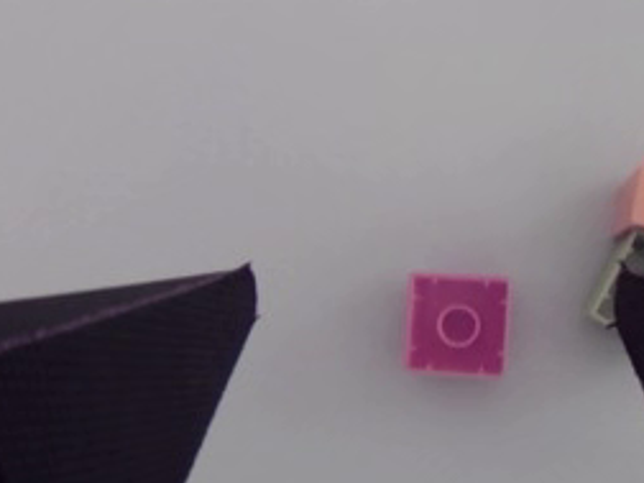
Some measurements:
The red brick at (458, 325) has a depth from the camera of seven inches.
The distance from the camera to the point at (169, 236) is nine inches.
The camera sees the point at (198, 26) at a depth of ten inches.
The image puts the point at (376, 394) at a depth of eight inches.
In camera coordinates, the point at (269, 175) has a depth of nine inches.
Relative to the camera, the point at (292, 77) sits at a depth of nine inches.
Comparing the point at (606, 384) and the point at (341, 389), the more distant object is the point at (341, 389).
